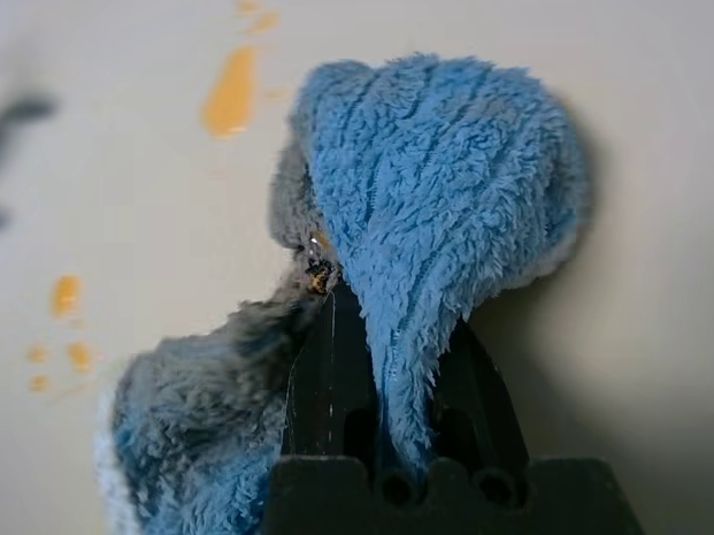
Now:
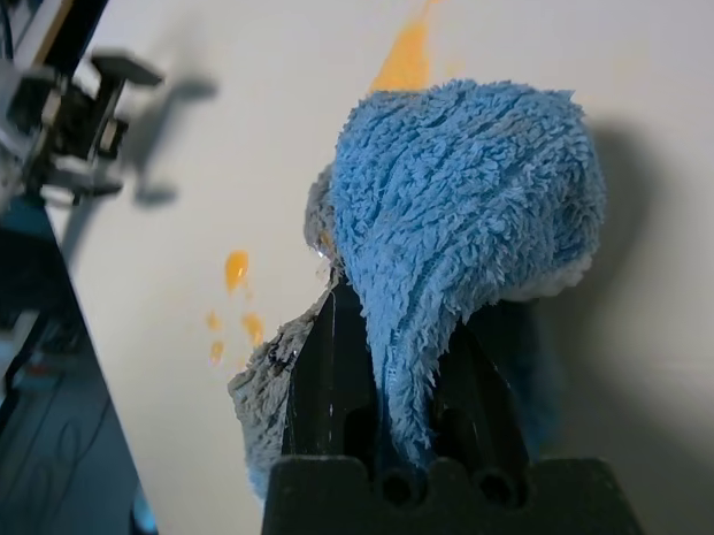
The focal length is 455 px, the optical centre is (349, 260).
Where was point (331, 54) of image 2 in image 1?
[164, 78]
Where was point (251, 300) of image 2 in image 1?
[76, 327]
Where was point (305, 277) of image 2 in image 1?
[129, 299]
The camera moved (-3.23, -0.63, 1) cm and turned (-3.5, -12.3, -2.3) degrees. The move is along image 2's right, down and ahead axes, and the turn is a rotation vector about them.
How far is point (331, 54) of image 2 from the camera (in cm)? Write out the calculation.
Match in image 1: (164, 78)
Lens distortion: small
Without the rotation = (164, 78) rotated by (3.5, 12.3, 2.3) degrees = (274, 52)
Parallax in x = 274 - 331 = -57 px
Pixels from centre = 274 - 349 = -75 px
Depth = (focal length · move right - pixels from centre · move ahead) / parallax = (455 · (-3.23) - (-75) · 1) / (-57) = (-1469.65 - (-75)) / (-57) = -1394.65 / (-57) = 24.5 cm
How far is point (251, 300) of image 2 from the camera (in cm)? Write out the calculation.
Match in image 1: (76, 327)
Lens distortion: small
Without the rotation = (76, 327) rotated by (3.5, 12.3, 2.3) degrees = (195, 286)
Parallax in x = 195 - 251 = -56 px
Pixels from centre = 195 - 349 = -154 px
Depth = (focal length · move right - pixels from centre · move ahead) / parallax = (455 · (-3.23) - (-154) · 1) / (-56) = (-1469.65 - (-154)) / (-56) = -1315.65 / (-56) = 23.5 cm
